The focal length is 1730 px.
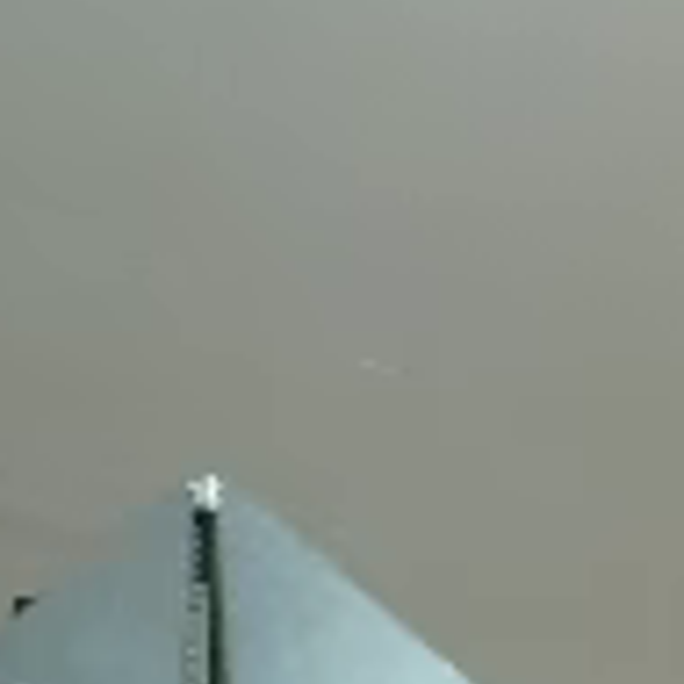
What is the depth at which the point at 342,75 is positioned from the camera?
0.471 metres

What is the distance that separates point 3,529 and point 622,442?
162mm

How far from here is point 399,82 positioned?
0.473 m

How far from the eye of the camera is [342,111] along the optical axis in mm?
469

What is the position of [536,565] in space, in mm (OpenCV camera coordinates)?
(49, 57, 454)

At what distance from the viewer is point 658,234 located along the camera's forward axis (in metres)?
0.474

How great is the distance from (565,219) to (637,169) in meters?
0.025

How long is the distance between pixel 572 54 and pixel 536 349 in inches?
3.31

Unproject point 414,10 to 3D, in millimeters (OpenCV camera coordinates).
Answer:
(20, -92, 477)

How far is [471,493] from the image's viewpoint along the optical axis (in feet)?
1.491

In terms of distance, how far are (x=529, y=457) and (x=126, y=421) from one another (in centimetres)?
10.5

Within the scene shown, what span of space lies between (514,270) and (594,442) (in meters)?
0.050

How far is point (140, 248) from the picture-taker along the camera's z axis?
1.491 ft

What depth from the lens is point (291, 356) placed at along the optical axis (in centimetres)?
45.4

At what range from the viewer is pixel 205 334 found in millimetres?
452

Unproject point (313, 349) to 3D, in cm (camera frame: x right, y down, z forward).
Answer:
(-0.8, 0.2, 45.5)

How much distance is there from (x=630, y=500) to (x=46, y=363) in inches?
6.11

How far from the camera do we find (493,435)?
0.457 metres
